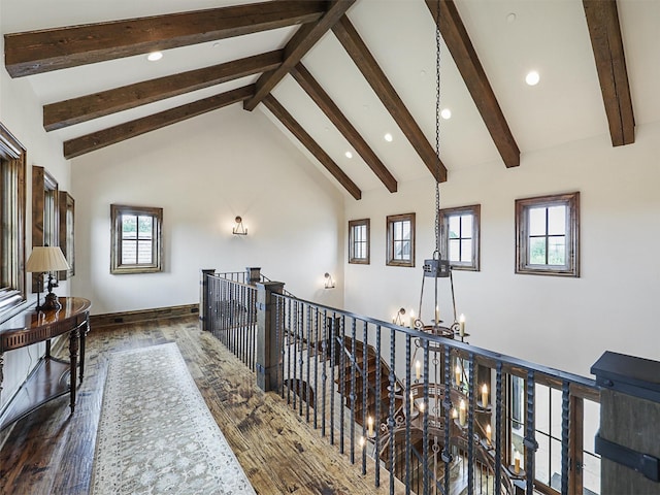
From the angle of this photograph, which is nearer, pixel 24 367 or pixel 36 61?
pixel 36 61

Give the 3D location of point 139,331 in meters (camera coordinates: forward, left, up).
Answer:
(5.33, 3.17, -1.40)

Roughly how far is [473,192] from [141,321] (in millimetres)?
6543

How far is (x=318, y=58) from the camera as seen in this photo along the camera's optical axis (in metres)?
5.22

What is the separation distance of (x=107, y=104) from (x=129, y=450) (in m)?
3.68

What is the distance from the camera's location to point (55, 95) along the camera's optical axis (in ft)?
11.1

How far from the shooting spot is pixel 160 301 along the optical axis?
6.14 meters

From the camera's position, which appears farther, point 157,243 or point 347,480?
point 157,243

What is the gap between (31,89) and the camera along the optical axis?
307 cm

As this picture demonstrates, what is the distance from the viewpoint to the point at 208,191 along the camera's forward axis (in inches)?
264

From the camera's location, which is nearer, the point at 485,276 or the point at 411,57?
the point at 411,57

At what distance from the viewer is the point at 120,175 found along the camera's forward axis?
5770 millimetres

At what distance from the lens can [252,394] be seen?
3.12 metres

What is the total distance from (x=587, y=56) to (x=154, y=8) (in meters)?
4.45

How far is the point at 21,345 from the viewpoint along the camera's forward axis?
212 centimetres

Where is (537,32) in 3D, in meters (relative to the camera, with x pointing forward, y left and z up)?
(3.55, -2.30, 2.38)

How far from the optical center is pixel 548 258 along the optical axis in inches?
191

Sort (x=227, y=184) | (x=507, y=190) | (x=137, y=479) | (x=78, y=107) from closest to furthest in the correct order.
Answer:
(x=137, y=479)
(x=78, y=107)
(x=507, y=190)
(x=227, y=184)

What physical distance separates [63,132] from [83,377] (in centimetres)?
321

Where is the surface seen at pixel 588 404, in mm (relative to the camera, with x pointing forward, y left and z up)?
(4445, -3584, -2182)

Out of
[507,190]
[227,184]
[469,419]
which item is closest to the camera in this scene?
[469,419]

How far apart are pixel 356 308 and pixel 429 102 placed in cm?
522

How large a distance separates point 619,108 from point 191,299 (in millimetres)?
7296
